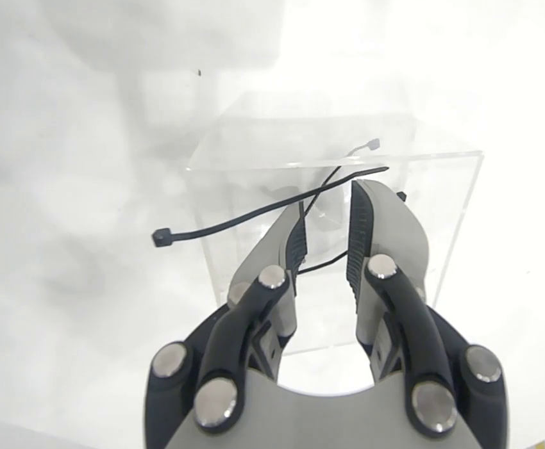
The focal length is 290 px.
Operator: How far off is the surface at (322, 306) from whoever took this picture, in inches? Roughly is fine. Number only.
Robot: 7
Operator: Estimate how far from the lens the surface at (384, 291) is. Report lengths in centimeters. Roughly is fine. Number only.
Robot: 8
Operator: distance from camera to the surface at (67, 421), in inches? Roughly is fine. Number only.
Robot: 9
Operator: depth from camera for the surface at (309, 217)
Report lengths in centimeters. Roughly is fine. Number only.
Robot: 14
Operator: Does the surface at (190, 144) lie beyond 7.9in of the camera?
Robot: no
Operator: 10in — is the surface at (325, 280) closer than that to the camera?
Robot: yes
